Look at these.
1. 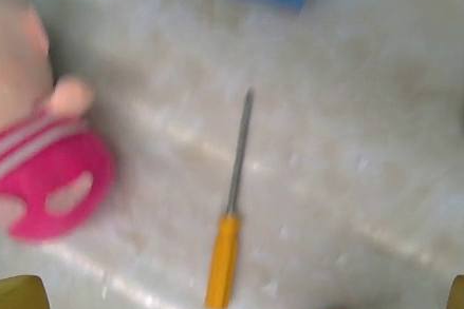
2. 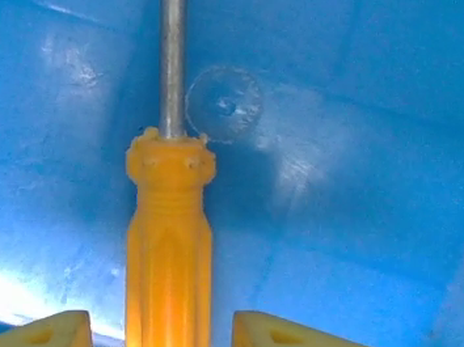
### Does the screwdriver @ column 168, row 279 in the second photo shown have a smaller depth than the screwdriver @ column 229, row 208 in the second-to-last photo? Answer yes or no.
yes

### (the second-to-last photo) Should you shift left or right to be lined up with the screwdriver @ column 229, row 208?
left

